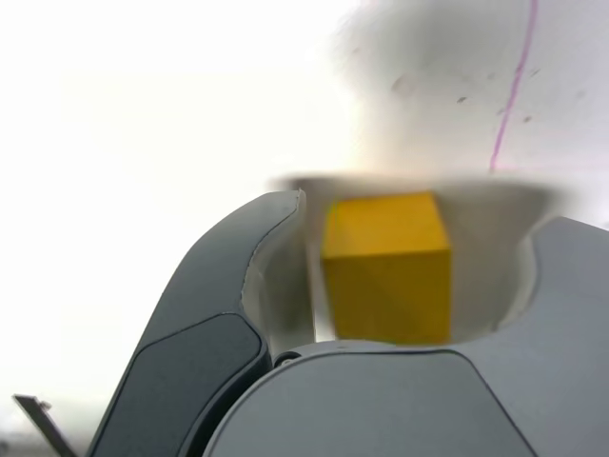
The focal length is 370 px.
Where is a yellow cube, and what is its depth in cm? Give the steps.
Location: (385, 249)
Opposite edges: (324, 268), (450, 268)
Apparent size = 450 - 324 = 126 px
True size ≈ 3.8 cm
Depth = focal length * true size / apparent size = 370 * 3.8 / 126 = 11.2 cm
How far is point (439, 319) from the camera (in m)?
0.119
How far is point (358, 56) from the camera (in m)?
0.124
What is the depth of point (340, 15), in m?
0.119
